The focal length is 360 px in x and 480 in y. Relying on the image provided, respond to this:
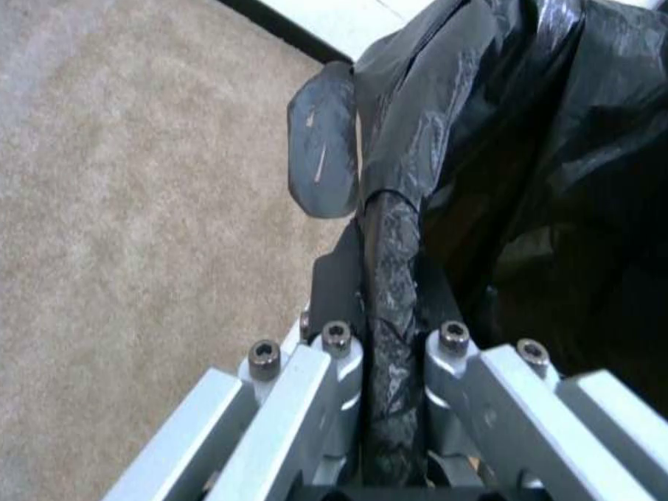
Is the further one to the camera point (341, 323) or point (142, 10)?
point (142, 10)

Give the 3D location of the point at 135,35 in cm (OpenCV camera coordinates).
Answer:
(-42.5, -34.5, 76.6)

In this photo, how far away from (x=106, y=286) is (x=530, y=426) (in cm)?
57.4

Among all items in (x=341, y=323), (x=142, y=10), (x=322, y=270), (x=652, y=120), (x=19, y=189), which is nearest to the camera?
(x=341, y=323)

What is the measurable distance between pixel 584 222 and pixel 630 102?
0.151 feet

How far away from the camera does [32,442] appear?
403 millimetres

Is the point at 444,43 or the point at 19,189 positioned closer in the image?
the point at 444,43

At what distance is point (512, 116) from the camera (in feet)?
0.505

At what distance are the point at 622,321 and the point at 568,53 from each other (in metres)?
0.115

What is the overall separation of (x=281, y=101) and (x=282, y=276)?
0.392 metres

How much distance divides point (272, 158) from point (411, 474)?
2.442 ft

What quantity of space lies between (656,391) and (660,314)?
0.102 ft

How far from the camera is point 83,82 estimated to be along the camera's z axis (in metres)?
0.650

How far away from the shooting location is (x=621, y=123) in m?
0.161

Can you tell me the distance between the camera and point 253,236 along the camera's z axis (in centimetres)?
67.0

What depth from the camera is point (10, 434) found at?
398 millimetres

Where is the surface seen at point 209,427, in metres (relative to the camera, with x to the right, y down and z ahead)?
(-0.024, 0.026, 0.069)

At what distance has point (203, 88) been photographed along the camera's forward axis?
78.8 cm

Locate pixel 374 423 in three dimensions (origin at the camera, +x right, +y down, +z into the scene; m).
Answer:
(0.010, 0.031, 0.086)

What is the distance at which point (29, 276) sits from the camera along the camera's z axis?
0.474 meters

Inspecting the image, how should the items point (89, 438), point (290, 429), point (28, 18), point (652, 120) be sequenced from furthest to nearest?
point (28, 18)
point (89, 438)
point (652, 120)
point (290, 429)

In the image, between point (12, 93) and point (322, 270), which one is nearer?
point (322, 270)

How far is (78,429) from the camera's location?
0.426 m
